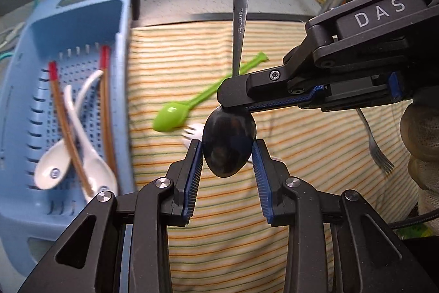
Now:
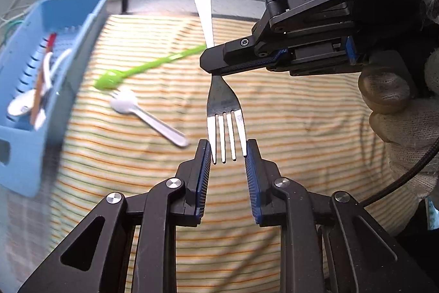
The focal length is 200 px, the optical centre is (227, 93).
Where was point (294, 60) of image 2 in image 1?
moved
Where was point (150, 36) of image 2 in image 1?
[196, 51]
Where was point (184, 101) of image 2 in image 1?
[266, 123]
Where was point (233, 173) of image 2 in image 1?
[326, 180]
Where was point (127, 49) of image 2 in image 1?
[174, 71]
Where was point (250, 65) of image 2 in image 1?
moved
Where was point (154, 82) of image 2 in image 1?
hidden
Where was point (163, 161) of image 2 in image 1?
hidden
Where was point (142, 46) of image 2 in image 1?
[192, 65]
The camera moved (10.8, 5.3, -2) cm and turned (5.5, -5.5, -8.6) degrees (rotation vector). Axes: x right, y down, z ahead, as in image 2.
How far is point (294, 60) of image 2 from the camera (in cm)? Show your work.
Match in image 1: it moved, so can't triangulate
Depth ≈ 14.5 cm
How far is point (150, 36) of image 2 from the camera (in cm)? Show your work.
Match in image 1: (196, 51)
Lens distortion: too large to triangulate
Depth ≈ 27.9 cm
